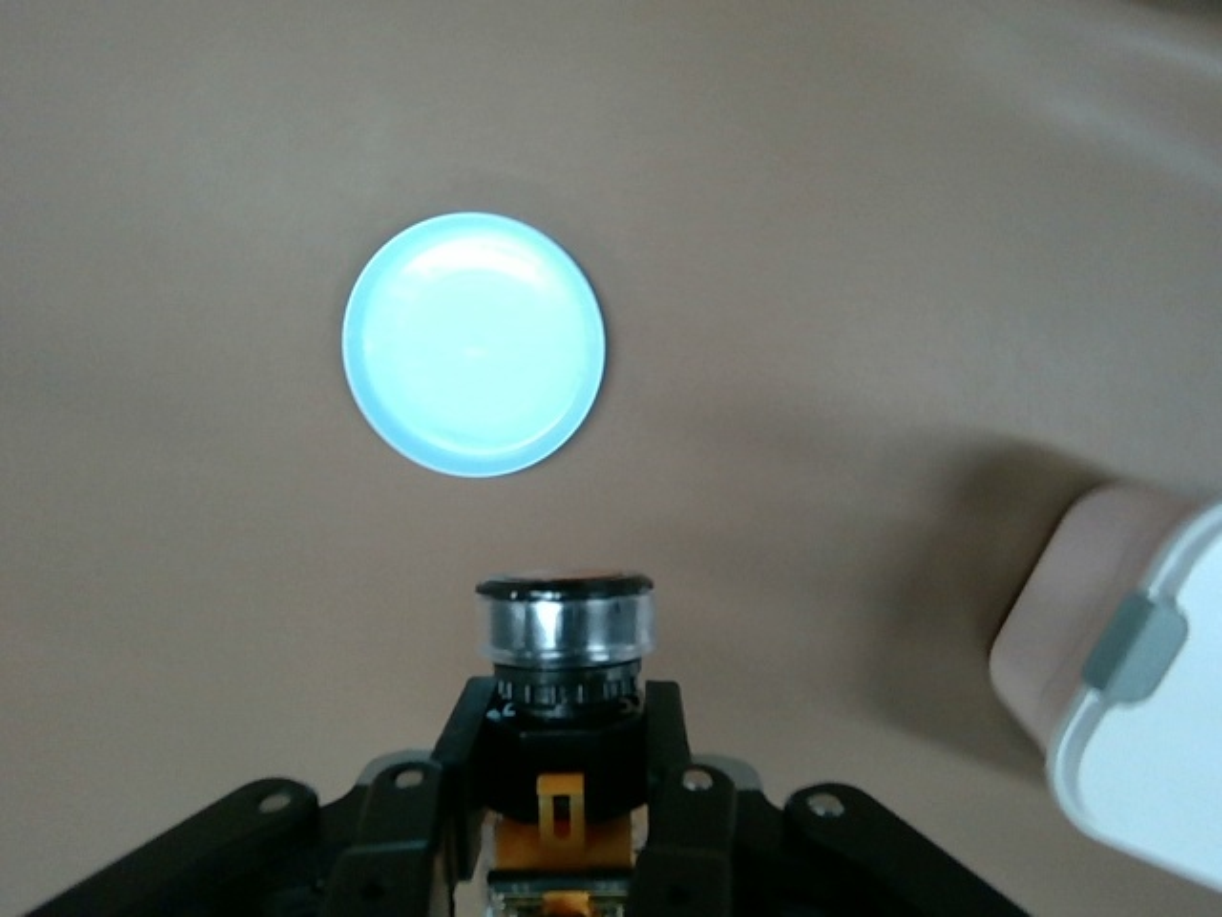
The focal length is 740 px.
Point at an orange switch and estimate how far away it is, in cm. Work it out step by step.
Pixel: (562, 841)
Edges: (563, 774), (563, 870)
Size in pixels = 870 − 774 = 96 px
Real size ≈ 1.7 cm
Distance from the camera = focal length × real size / size in pixels = 740 × 1.7 / 96 = 13.1 cm
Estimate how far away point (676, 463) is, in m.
0.562
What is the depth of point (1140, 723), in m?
0.440
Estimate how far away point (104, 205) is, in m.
0.520
